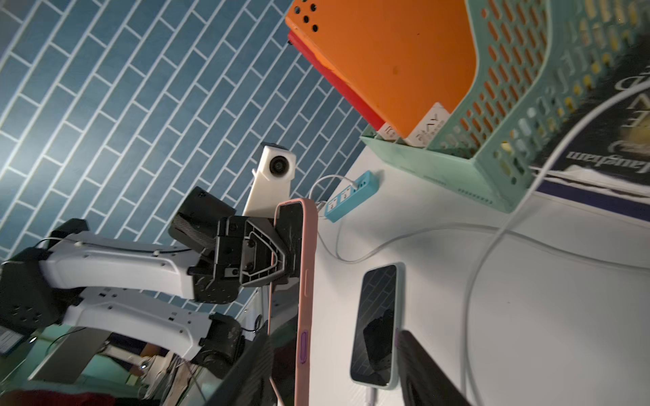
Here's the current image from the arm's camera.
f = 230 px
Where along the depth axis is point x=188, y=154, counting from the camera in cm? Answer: about 60.9cm
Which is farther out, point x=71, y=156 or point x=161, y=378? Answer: point x=161, y=378
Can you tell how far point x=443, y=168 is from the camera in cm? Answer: about 29.2cm
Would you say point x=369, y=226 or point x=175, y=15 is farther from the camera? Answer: point x=175, y=15
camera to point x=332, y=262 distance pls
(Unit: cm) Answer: about 49.3cm
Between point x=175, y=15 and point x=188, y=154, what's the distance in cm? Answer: about 29.7cm
